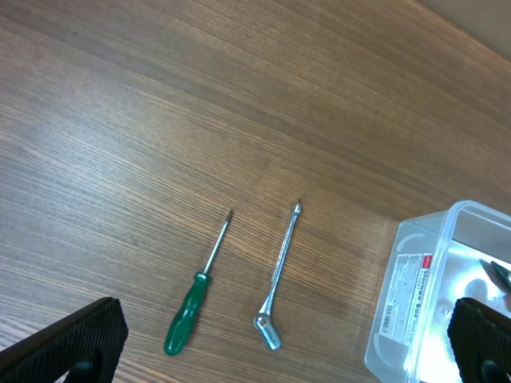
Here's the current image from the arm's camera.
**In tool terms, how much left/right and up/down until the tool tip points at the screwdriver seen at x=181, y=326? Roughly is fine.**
Adjust 10cm left and 17cm down.

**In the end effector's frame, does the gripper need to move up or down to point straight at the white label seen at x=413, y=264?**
The gripper should go down.

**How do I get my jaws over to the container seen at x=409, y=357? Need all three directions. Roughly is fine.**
About 9cm right, 16cm down and 11cm forward.

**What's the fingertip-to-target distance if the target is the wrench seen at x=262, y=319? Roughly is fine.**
It's 25cm.

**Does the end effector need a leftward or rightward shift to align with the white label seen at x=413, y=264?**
Going by the photo, right.

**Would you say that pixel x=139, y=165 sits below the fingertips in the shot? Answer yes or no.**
No.

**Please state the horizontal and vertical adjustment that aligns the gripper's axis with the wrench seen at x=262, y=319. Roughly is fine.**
It's 3cm left and 18cm down.

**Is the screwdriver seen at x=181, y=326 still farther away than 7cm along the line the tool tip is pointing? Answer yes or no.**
Yes.

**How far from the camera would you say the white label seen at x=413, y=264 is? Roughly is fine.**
I'd estimate 32cm.

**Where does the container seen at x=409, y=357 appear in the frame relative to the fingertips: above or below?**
In the frame, the container seen at x=409, y=357 is below the fingertips.

